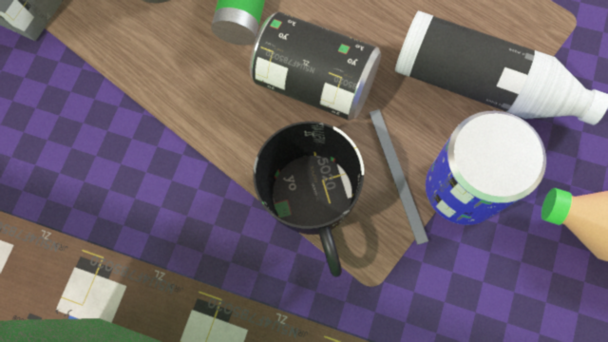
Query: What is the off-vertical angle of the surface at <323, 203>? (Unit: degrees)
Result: 90
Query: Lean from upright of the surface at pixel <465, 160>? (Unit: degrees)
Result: 90
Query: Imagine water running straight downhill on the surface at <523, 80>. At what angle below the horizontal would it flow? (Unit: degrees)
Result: 26
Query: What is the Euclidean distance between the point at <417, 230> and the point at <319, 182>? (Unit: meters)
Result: 0.104
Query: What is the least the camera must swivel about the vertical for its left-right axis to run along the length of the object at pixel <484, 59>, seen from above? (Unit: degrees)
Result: 24
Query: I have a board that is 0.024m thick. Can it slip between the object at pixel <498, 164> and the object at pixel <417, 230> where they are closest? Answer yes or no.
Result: no
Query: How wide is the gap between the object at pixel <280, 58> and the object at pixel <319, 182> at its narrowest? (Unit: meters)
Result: 0.031
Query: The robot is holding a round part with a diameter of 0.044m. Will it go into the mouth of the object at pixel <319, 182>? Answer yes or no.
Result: yes
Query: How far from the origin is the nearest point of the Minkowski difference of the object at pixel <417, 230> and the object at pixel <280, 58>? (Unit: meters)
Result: 0.009
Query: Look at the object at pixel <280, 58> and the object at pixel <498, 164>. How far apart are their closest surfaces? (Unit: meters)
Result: 0.085
